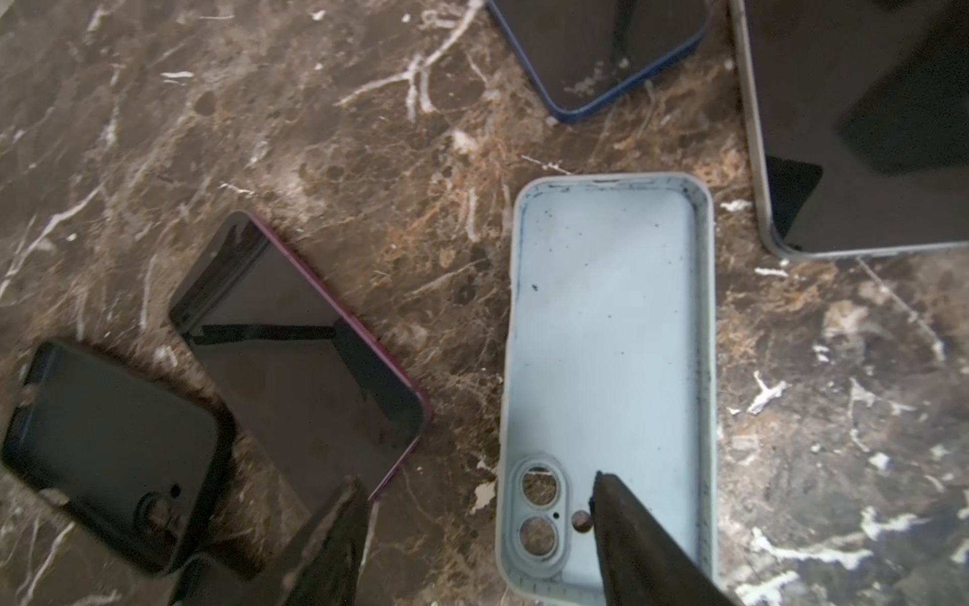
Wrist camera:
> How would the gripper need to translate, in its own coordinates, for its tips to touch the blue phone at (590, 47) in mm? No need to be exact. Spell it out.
Fifty millimetres to the right, one hundred fifteen millimetres up, one hundred sixteen millimetres forward.
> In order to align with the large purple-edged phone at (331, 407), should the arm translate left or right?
Left.
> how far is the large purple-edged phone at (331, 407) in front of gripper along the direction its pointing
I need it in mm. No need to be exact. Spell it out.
Fifty-seven millimetres.
